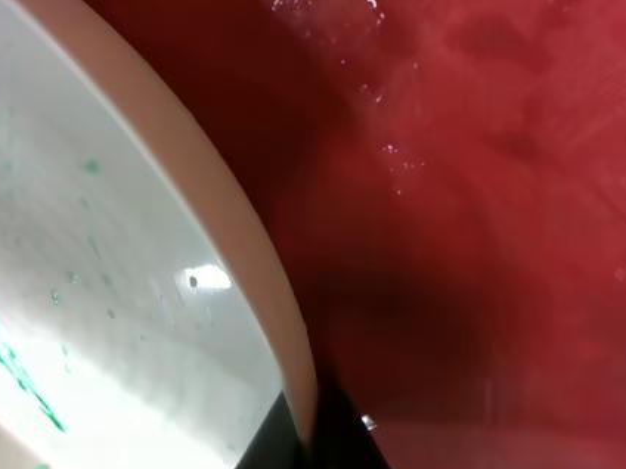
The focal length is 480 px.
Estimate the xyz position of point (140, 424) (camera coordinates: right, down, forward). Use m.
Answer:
(-0.045, 0.050, 0.125)

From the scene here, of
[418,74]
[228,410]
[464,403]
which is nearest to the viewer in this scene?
[418,74]

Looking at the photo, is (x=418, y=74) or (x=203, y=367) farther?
(x=203, y=367)

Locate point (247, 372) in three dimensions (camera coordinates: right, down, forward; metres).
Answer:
(-0.013, 0.028, 0.098)

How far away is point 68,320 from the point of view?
119mm

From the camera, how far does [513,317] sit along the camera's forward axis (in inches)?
2.83

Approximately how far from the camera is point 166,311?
0.099 m

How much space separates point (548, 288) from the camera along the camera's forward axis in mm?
67

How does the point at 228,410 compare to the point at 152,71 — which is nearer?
the point at 152,71

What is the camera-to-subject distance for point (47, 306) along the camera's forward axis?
0.120 metres

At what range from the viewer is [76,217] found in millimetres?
97

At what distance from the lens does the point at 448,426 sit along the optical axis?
89 mm

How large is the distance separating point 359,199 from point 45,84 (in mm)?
58

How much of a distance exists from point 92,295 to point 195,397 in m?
0.033

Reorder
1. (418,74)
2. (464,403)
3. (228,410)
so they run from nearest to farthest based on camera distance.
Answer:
(418,74) → (464,403) → (228,410)

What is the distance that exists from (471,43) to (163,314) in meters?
0.077

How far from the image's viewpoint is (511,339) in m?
0.074

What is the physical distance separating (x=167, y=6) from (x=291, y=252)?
0.143 feet

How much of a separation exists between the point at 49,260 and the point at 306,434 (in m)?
0.073

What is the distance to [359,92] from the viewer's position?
2.56 inches

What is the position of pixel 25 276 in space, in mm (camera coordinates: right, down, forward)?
(-71, 10, 118)

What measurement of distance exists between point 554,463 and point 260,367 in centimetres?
5.5

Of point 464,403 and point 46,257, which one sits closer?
point 464,403
